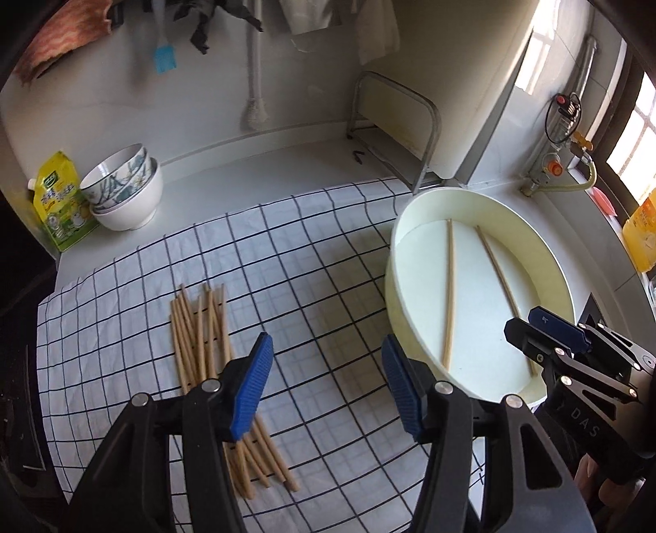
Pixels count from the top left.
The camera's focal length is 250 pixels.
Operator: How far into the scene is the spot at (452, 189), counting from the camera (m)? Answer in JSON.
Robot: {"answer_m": 0.29}
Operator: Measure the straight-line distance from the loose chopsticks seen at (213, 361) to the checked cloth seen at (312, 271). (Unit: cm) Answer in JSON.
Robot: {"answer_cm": 16}
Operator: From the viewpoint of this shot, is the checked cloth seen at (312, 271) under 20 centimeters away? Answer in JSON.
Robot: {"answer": false}
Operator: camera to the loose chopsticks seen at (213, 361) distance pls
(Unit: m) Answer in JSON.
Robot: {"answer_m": 0.23}
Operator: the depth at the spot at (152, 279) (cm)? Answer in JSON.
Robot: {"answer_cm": 27}
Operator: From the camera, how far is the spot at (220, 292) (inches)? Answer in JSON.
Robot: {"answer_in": 11}
